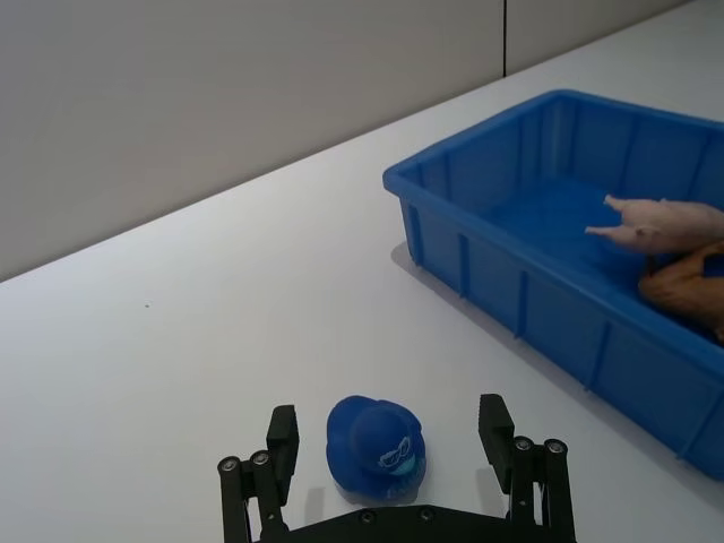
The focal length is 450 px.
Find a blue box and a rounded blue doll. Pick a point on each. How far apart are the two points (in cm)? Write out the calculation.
Blue box: pixel (501, 198), depth: about 34.9 cm
Rounded blue doll: pixel (376, 446), depth: about 17.1 cm
Gap across the image: about 16.0 cm
Depth gap = 34.9 - 17.1 = 17.8 cm
Distance = sqrt(gap across the image^2 + depth gap^2) = sqrt(16.0^2 + 17.8^2) = 23.9 cm
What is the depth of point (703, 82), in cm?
46.8
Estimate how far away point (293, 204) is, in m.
0.41
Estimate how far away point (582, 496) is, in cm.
18.7
